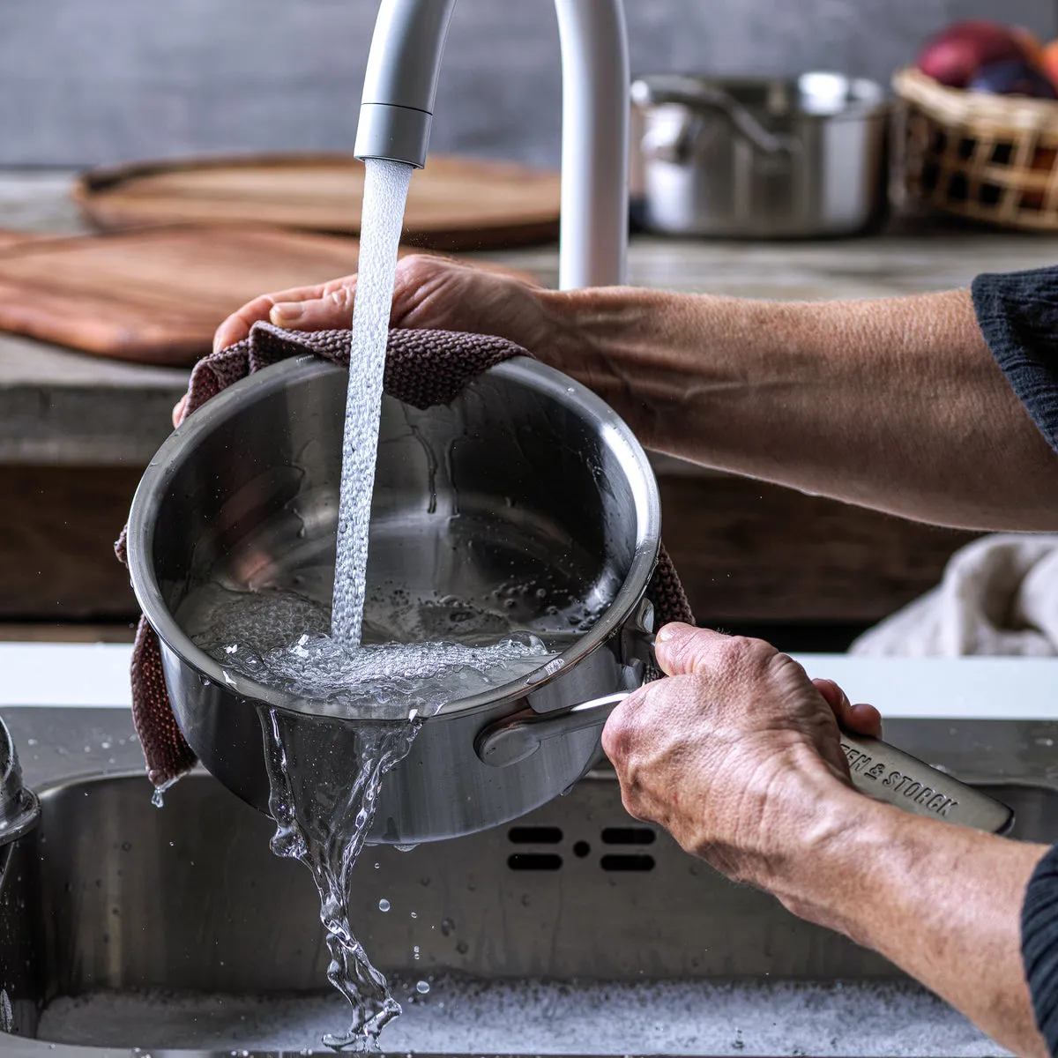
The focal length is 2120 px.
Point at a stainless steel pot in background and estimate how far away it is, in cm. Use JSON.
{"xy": [758, 155], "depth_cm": 152.5}
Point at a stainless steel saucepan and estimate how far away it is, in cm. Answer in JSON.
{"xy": [433, 541], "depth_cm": 82.8}
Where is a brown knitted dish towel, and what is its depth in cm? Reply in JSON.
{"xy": [406, 382], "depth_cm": 79.8}
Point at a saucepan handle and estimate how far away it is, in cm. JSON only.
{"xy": [859, 750], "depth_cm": 67.8}
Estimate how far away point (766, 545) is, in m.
1.491
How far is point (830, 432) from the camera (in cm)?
92.2
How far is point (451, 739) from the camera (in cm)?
68.3
